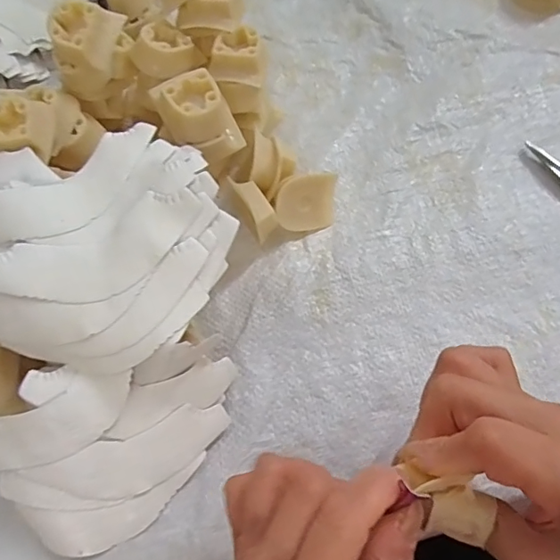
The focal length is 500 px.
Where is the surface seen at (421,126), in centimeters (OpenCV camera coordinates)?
(10.9, -11.9, 38.2)

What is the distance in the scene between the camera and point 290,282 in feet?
1.097

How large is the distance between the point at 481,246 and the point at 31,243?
0.926ft

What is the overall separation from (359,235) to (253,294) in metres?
0.086

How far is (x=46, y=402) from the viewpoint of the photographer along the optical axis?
0.848 feet

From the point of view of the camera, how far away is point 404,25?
16.36 inches

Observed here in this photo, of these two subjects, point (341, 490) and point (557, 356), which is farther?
point (557, 356)

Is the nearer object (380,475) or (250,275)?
(380,475)

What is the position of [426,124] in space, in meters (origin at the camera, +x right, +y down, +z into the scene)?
(0.113, -0.120, 0.382)

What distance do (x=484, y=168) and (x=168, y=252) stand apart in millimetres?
246

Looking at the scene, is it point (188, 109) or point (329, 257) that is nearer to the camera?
point (188, 109)

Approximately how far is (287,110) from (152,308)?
217 millimetres

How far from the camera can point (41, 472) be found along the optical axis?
26.2 cm

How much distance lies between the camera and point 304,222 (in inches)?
13.57

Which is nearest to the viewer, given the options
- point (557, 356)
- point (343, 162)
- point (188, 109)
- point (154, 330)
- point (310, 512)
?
point (310, 512)

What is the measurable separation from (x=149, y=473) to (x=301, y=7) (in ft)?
1.304

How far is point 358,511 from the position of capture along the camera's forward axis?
0.174 meters

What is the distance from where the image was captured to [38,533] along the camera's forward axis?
0.885 ft

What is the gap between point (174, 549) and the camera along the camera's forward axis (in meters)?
0.277

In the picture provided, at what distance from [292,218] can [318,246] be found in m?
0.027

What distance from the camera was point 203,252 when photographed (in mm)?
266

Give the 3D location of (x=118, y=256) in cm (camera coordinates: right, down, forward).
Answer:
(-8.4, -1.2, 25.8)

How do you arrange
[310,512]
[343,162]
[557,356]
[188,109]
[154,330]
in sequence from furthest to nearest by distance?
[343,162], [557,356], [188,109], [154,330], [310,512]
